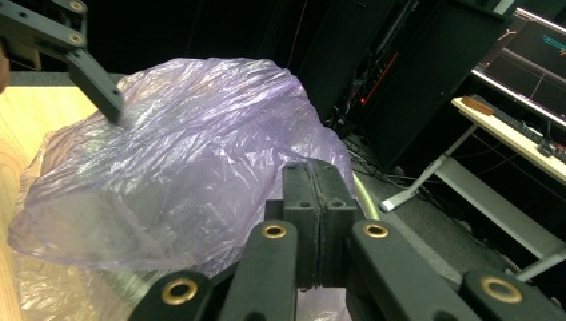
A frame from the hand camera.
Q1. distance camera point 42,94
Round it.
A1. about 0.5 m

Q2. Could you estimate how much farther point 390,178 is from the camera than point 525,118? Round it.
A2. about 0.5 m

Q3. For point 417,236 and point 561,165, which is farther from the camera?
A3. point 417,236

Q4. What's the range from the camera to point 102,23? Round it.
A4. about 1.3 m

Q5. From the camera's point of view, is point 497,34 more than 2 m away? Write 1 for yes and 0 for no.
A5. 0

